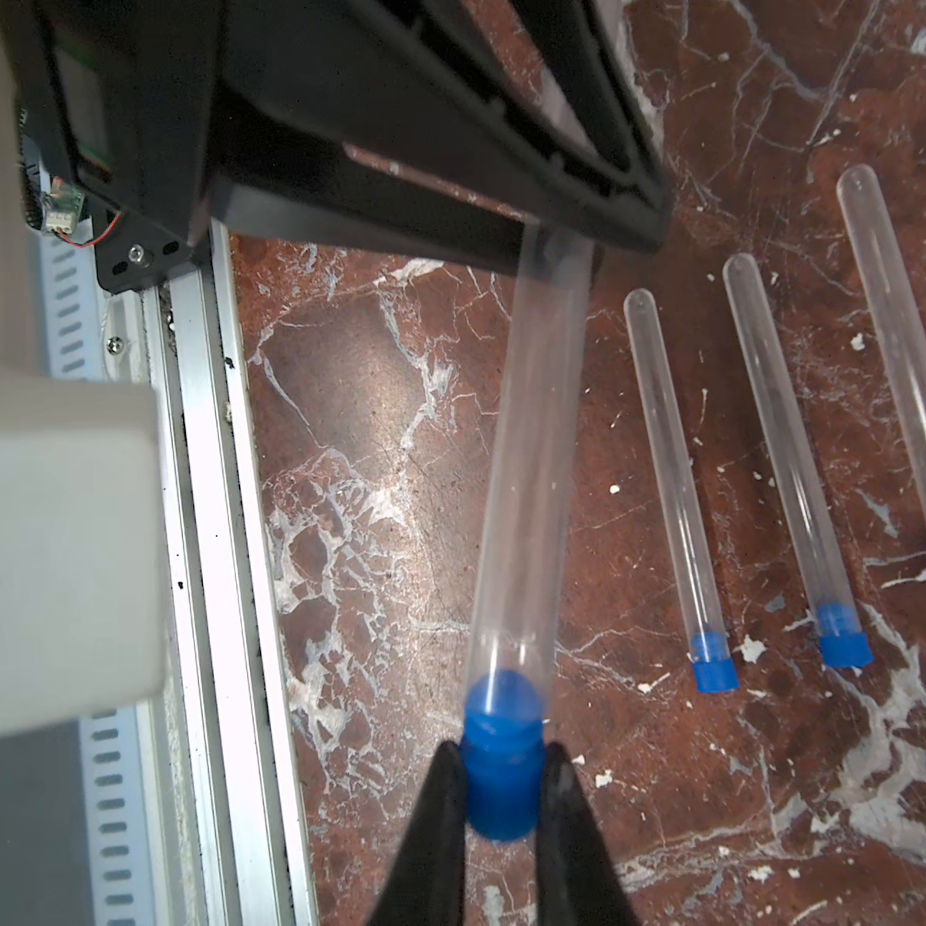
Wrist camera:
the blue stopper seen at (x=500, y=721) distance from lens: 3 inches
